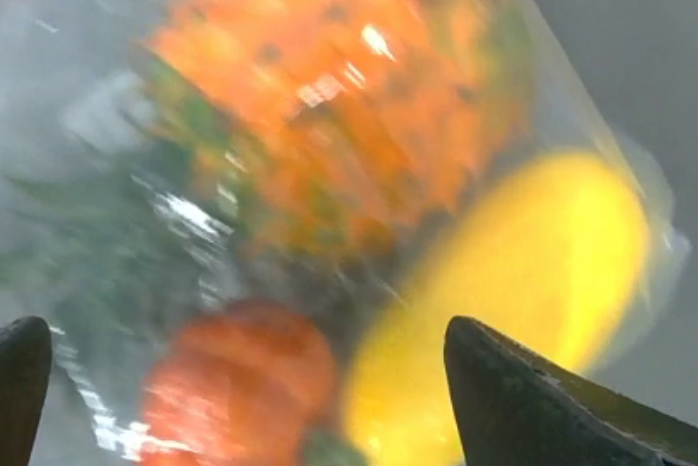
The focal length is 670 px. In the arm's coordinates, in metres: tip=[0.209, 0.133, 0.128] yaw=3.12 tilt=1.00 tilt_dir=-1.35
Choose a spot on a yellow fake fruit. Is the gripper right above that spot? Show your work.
Yellow fake fruit: at (579, 214)
Where the gripper would land: (349, 314)
Error right in the picture ≈ 0.076 m
Error up in the picture ≈ 0.032 m
Picture right, in the arm's axes = (cos(yaw), sin(yaw)) = (cos(3.12), sin(3.12)) = (-1.000, 0.022)
Picture up, in the arm's axes = (-sin(yaw), cos(yaw)) = (-0.022, -1.000)
Move = error right × picture right + error up × picture up = 0.076 × (-1.000, 0.022) + 0.032 × (-0.022, -1.000) = (-0.077, -0.030) m
Target = tip + move = (0.209, 0.133) + (-0.077, -0.030) = (0.132, 0.103) m
Length of the move = √((-0.077)² + (-0.030)²) = 0.083 m
Lined up (within 0.02 m)? 0.083 ≥ 0.02, so no
